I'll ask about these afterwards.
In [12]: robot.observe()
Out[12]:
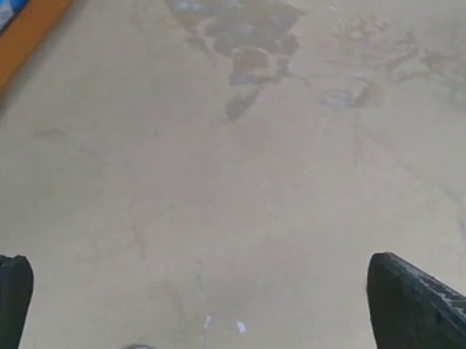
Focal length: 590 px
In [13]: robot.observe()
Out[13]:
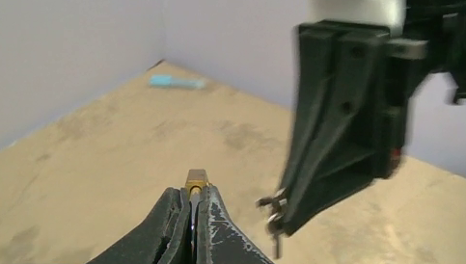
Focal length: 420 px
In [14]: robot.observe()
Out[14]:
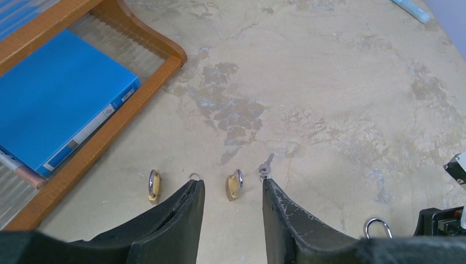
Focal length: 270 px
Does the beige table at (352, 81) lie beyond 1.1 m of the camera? No.
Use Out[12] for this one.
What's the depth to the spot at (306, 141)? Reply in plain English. Its depth is about 0.427 m.
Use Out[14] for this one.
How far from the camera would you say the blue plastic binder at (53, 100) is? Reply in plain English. Looks like 0.336 m.
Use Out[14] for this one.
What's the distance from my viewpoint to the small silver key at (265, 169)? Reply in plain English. 0.383 m.
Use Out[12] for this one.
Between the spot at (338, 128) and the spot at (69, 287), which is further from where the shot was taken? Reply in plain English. The spot at (338, 128) lies farther out.
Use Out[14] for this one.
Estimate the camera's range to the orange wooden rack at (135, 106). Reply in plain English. I'd say 0.364 m.
